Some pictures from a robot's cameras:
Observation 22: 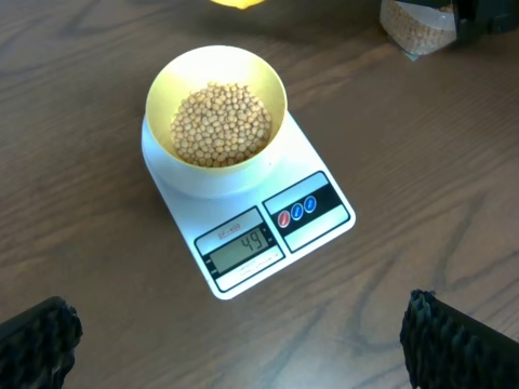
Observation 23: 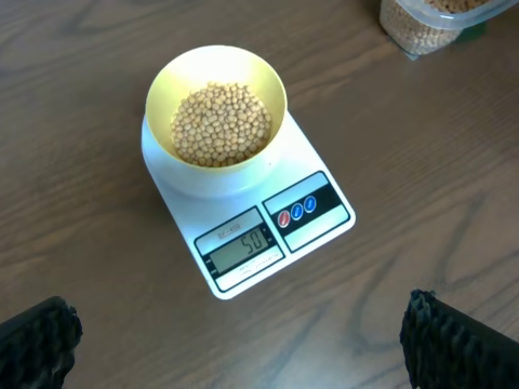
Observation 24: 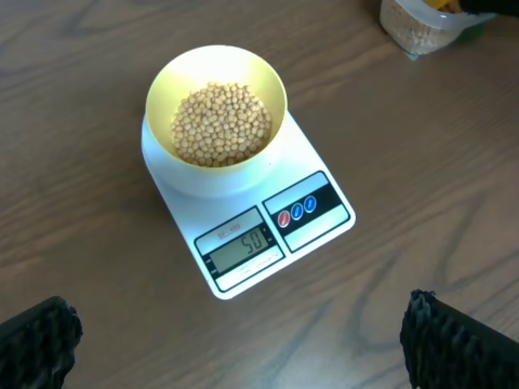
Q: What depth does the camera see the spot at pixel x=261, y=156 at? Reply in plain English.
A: Maybe 302 millimeters.
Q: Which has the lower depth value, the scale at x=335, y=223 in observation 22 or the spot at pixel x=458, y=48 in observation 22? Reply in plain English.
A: The closer one is the scale at x=335, y=223 in observation 22.
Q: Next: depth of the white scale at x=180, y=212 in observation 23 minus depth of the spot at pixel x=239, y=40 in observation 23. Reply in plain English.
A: Estimated -90 millimeters.
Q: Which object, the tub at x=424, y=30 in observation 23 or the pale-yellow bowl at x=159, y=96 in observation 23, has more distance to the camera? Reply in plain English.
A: The more distant is the tub.
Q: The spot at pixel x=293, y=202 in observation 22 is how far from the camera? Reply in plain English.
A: Roughly 336 millimeters from the viewpoint.
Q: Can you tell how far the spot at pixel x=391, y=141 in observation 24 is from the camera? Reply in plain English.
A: About 379 millimeters from the camera.
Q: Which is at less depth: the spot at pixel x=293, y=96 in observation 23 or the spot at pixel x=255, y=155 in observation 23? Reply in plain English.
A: the spot at pixel x=255, y=155 in observation 23
